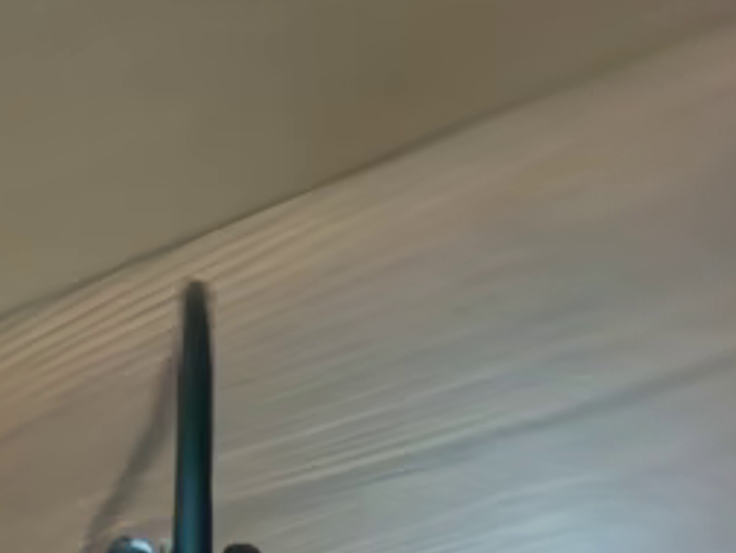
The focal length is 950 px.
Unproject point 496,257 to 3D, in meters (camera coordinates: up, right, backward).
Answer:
(0.010, 0.065, -0.515)

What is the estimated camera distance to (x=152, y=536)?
0.497 meters

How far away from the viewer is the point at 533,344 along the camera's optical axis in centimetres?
49.1

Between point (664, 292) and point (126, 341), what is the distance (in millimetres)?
292

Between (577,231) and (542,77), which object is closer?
(577,231)

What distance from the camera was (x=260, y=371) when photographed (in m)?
0.520

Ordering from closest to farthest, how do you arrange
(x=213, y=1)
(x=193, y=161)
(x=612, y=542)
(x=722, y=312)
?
(x=213, y=1)
(x=612, y=542)
(x=722, y=312)
(x=193, y=161)

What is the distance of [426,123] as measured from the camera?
55.1 centimetres

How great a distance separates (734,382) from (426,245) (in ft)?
0.531

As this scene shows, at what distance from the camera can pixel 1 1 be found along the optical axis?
1.233 feet

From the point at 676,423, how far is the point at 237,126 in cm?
25.7

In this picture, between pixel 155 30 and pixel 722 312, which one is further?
pixel 722 312

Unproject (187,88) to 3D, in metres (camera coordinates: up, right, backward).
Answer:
(0.093, -0.090, -0.460)

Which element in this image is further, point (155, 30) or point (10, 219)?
point (10, 219)

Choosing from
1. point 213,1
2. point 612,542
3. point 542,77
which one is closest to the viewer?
point 213,1

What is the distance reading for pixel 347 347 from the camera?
0.515m

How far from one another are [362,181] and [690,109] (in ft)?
0.578

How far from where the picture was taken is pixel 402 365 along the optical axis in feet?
1.648

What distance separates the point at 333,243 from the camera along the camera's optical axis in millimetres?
542

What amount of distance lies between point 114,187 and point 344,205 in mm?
133

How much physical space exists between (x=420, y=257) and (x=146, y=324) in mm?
165

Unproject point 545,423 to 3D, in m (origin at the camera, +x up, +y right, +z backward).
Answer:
(-0.070, 0.082, -0.475)

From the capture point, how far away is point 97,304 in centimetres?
56.5
